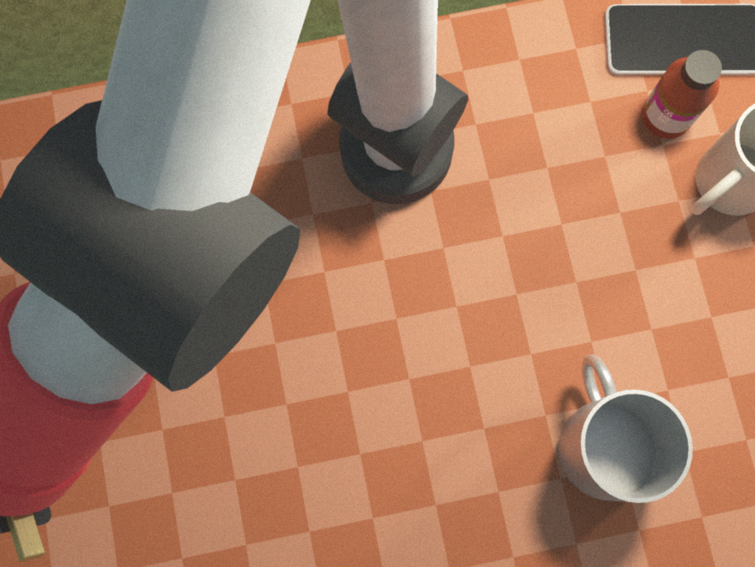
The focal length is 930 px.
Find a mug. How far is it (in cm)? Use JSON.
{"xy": [624, 442], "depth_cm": 80.7}
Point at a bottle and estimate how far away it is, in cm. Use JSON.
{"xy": [682, 94], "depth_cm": 79.2}
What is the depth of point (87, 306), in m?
0.34
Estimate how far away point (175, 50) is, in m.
0.31
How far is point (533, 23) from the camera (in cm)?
89.5
